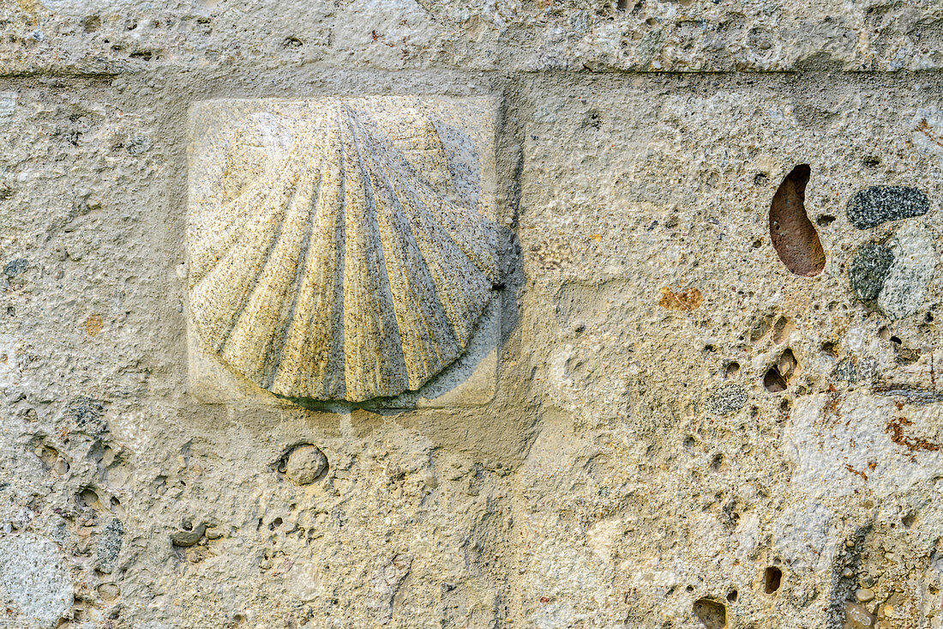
The span of the square carved stone block at 342,252 from edge to edge is 6 inches.
By my estimate, the gray pebble at 885,205 is 18 inches from the camera.
The gray pebble at 885,205 lies at a distance from the square carved stone block at 342,252 of about 10 inches.
From the viewpoint of this photo, the square carved stone block at 342,252 is 17 inches away.
